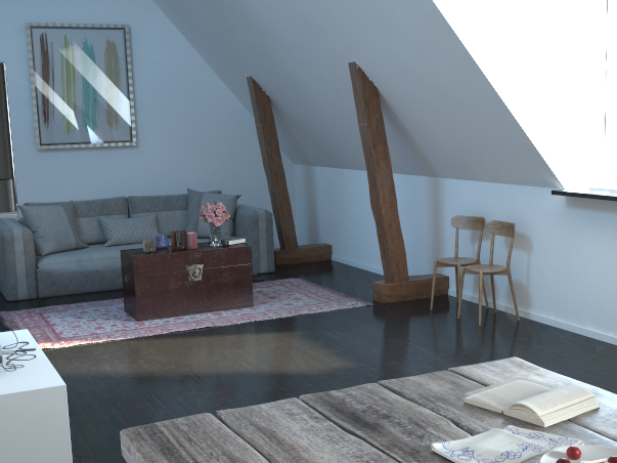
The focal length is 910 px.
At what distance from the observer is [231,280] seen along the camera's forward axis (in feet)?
23.3

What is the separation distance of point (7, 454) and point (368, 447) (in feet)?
6.46

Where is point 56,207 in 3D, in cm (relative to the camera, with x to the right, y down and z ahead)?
(-225, -21, 831)

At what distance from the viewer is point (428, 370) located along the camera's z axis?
522 centimetres

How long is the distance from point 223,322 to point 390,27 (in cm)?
241

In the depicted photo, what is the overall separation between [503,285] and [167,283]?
252 centimetres

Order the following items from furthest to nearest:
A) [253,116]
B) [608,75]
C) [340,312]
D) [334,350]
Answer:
[608,75], [253,116], [340,312], [334,350]

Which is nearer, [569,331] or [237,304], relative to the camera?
[569,331]

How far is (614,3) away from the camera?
9853 millimetres

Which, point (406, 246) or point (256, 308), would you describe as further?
point (406, 246)

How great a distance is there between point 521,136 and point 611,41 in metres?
4.78

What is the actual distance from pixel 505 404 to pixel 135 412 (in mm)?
2974

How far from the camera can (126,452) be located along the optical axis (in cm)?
205

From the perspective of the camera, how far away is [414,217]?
778 cm

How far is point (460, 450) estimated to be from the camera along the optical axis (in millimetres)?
1844

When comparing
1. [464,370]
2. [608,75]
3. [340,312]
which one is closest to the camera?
[464,370]

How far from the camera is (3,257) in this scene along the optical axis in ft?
25.4

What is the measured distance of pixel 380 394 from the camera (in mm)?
2268

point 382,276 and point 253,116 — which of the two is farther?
point 253,116

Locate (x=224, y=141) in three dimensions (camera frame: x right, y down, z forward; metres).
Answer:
(-0.88, -0.95, 9.74)

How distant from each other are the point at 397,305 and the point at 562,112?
202 centimetres

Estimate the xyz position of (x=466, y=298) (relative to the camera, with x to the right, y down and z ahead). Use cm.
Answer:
(125, 53, 713)

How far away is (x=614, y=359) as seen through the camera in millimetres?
5288
